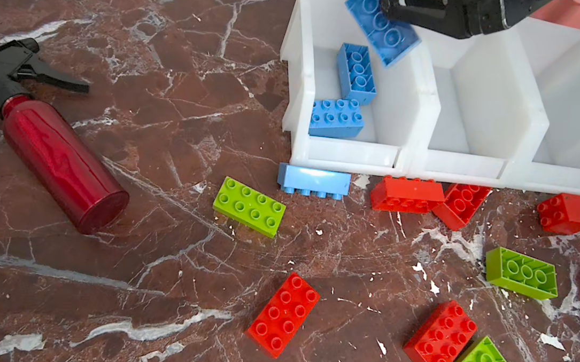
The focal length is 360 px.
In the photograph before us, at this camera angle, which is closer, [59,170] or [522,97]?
[59,170]

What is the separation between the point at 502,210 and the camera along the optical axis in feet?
1.423

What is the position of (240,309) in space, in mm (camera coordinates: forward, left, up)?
(302, 44, -106)

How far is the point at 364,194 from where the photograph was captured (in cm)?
38.9

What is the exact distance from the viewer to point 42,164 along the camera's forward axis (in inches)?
10.52

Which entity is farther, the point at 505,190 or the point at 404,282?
the point at 505,190

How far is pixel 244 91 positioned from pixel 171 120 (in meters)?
0.087

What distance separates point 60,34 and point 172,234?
9.24 inches

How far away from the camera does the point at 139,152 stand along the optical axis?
0.337 metres

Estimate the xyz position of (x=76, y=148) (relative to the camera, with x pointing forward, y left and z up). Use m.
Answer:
(0.279, 0.172, 0.024)

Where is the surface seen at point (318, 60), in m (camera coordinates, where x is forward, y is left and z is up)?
(0.448, -0.031, 0.131)

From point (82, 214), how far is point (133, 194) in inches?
2.43

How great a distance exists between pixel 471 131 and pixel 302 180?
240 millimetres

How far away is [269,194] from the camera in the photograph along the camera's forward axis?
35.8 centimetres

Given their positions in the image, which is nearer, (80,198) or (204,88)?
(80,198)

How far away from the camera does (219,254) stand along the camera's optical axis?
1.041 feet

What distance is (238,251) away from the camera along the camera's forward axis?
324 millimetres

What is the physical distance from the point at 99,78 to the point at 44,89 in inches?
2.03

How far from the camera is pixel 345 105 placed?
40.3 cm

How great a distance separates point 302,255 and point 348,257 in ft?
0.154

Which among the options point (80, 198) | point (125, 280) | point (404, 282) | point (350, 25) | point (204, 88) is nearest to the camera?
point (80, 198)

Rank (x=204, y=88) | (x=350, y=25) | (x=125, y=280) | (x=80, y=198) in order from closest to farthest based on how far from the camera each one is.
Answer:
(x=80, y=198)
(x=125, y=280)
(x=204, y=88)
(x=350, y=25)

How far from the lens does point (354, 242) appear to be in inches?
14.27
